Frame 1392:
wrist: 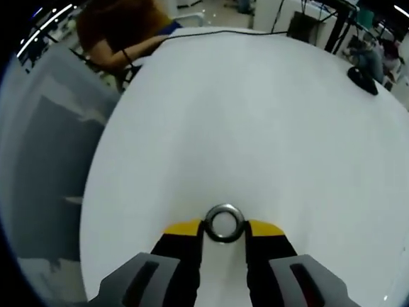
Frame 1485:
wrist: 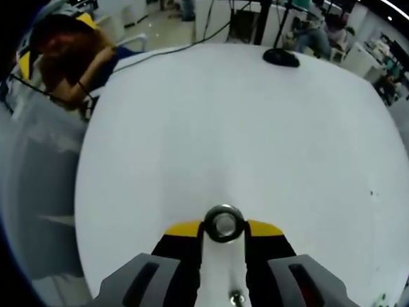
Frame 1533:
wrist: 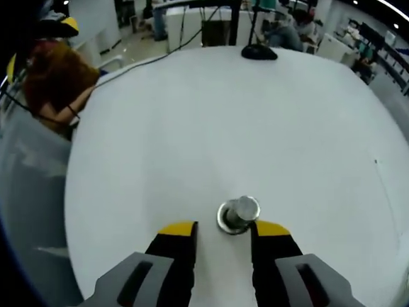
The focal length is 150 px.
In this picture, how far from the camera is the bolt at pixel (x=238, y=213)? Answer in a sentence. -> From where the picture was taken, the bolt at pixel (x=238, y=213) is about 87 mm away.
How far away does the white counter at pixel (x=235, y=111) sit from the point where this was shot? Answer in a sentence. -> Seen from the camera, the white counter at pixel (x=235, y=111) lies at a depth of 223 mm.
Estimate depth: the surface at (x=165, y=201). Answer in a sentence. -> Measured from the camera, the surface at (x=165, y=201) is 158 mm away.
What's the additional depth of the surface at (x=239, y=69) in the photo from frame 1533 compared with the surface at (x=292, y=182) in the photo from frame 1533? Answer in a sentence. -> Compared with the surface at (x=292, y=182) in the photo from frame 1533, the surface at (x=239, y=69) in the photo from frame 1533 is farther from the lens by 135 mm.
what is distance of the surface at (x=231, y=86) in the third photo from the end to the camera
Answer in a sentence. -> The distance from the camera to the surface at (x=231, y=86) in the third photo from the end is 177 mm.
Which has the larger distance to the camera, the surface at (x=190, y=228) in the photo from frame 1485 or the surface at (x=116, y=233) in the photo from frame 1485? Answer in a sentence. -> Comparing how far the surface at (x=190, y=228) in the photo from frame 1485 and the surface at (x=116, y=233) in the photo from frame 1485 are from the camera, the farther is the surface at (x=116, y=233) in the photo from frame 1485.
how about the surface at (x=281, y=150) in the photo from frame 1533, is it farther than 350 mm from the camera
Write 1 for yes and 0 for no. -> 0
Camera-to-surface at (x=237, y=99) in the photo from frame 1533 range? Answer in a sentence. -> The surface at (x=237, y=99) in the photo from frame 1533 is at a depth of 237 mm.
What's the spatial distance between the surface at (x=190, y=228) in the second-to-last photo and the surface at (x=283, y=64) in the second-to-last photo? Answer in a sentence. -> The surface at (x=283, y=64) in the second-to-last photo lies at a distance from the surface at (x=190, y=228) in the second-to-last photo of about 412 mm.
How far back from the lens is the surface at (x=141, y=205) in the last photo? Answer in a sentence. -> The surface at (x=141, y=205) in the last photo appears at a camera distance of 155 mm.
